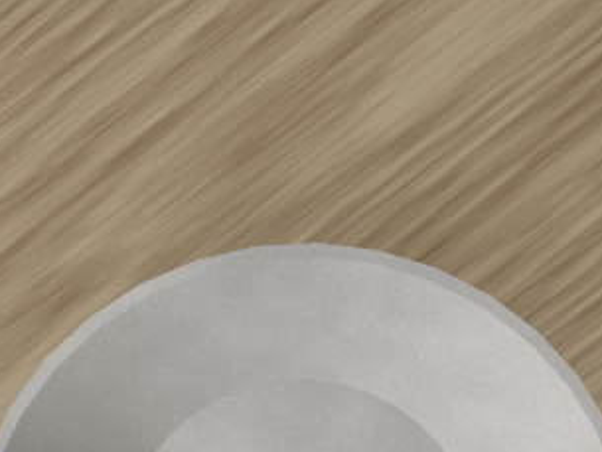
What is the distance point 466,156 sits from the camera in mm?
237

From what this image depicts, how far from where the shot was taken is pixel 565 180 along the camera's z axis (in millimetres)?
238

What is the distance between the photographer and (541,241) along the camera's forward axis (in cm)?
23.9

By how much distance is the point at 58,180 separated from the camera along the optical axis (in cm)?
23.2

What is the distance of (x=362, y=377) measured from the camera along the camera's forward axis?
0.232 metres

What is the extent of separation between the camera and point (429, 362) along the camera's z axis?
227mm

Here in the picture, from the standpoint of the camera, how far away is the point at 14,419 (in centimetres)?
21.2
